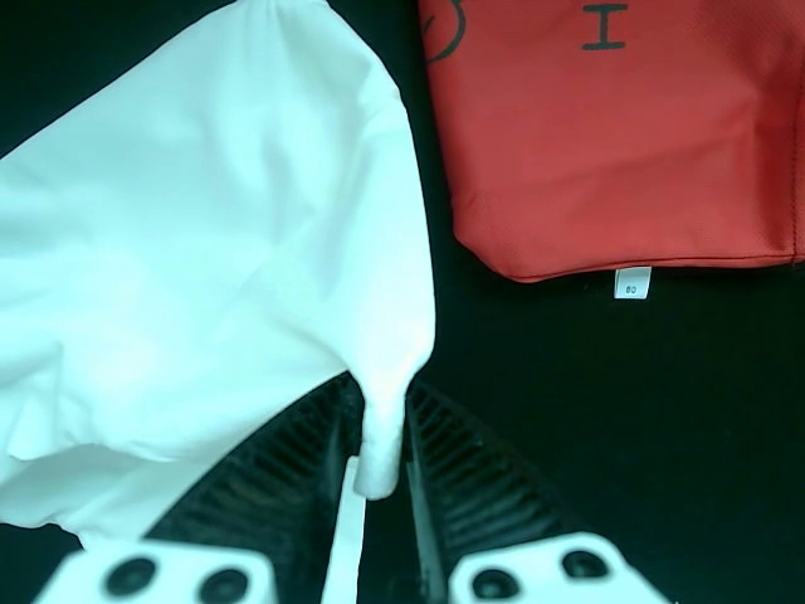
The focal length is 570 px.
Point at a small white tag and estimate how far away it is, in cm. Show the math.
Position in the image: (628, 281)
Edge pixels: (614, 283), (649, 283)
Size in the image = 649 - 614 = 35 px
True size ~ 1.5 cm
Distance = focal length * true size / size in the image = 570 * 1.5 / 35 = 24.4 cm
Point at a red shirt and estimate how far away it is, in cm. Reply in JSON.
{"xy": [604, 139], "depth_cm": 21.7}
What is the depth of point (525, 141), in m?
0.215
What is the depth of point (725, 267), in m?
0.250
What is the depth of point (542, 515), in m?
0.088
